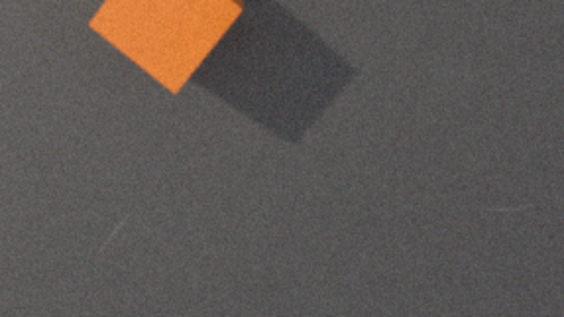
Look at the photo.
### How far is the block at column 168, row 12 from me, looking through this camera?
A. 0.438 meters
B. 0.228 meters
B

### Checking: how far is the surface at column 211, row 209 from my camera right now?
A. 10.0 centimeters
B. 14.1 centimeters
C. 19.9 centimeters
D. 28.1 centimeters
D

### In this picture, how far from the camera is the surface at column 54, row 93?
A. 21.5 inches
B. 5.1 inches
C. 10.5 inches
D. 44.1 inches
C

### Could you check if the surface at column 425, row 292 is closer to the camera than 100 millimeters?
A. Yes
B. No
B

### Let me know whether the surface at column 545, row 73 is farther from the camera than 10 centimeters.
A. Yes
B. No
A

